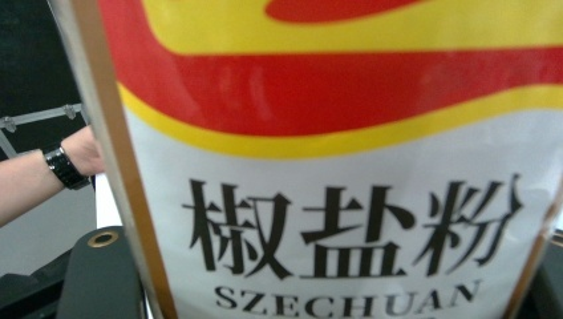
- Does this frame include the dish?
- no
- At what distance from the camera does the surface at x=37, y=53 appear? (Unit: cm)
- Approximately 140 cm.
- Point to the black watch, then give the depth in cm. It may not be in the frame, in which case answer "none".
- x=64, y=166, 38 cm
